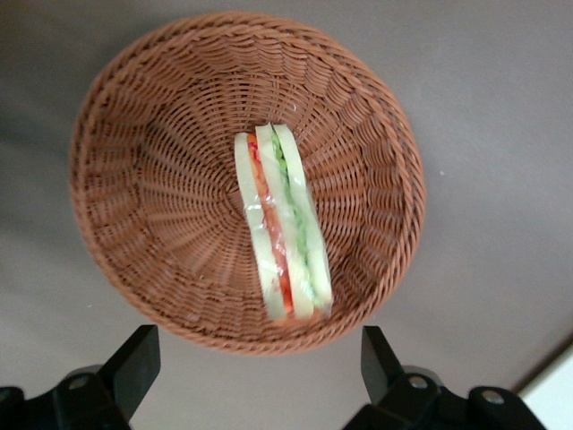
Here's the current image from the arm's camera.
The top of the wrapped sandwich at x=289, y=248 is 12.5 cm above the work surface.
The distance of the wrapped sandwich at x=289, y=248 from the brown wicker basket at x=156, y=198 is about 16.2 cm.
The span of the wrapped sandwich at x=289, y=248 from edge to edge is 4.8 cm.
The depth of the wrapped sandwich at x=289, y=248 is 23.7 cm.
